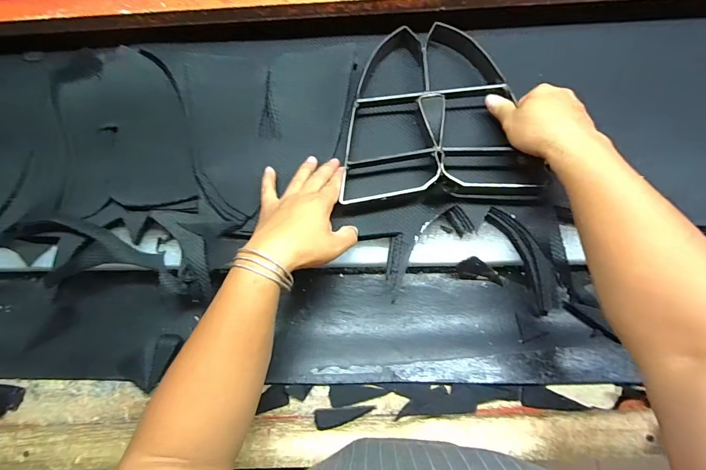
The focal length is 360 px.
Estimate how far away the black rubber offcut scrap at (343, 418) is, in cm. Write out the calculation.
Opposite edges: (314, 414), (374, 408)
Physical size ≈ 7.0 cm
Size in the image = √((374 − 314)² + (414 − 408)²) = 60 px
Distance = focal length × physical size ÷ size in the image = 360 × 7.0 ÷ 60 = 42.0 cm
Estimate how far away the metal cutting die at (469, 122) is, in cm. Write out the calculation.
Opposite edges: (344, 183), (548, 182)
Physical size ≈ 25.9 cm
Size in the image = √((548 − 344)² + (183 − 182)²) = 204 px
Distance = focal length × physical size ÷ size in the image = 360 × 25.9 ÷ 204 = 45.7 cm
